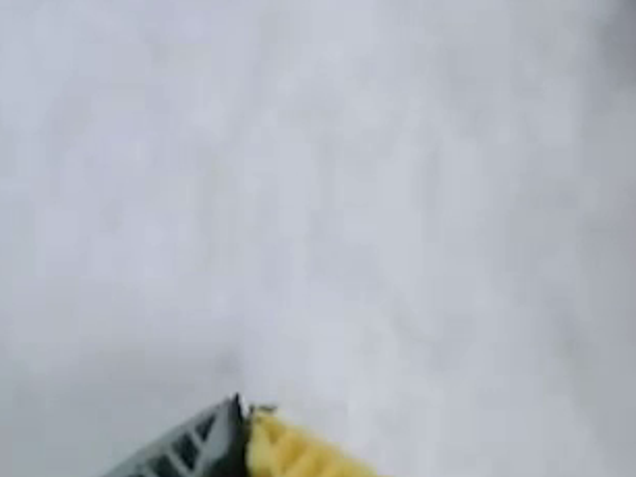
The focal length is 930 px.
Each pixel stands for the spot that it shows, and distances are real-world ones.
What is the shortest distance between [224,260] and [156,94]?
3.0 centimetres

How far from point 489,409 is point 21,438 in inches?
2.91

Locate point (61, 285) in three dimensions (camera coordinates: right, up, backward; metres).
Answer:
(-0.042, -0.008, -0.151)

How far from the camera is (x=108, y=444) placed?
0.15 meters

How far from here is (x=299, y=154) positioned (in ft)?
0.50

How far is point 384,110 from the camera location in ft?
0.50

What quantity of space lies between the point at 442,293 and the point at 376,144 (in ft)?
0.09

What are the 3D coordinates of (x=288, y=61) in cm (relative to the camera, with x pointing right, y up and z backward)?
(-0.5, 2.9, -15.4)

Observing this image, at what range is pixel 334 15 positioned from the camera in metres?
0.15

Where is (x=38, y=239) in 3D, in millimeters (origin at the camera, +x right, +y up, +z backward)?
(-46, 0, -152)

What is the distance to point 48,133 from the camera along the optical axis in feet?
0.51

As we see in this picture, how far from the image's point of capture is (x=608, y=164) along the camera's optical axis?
148 millimetres

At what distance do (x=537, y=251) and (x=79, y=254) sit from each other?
0.07 meters

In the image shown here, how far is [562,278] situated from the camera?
0.479 ft

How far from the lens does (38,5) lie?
15.8cm

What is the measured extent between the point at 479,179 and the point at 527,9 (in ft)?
0.10

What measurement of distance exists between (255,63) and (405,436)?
0.212 ft

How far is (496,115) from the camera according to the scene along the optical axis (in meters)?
0.15
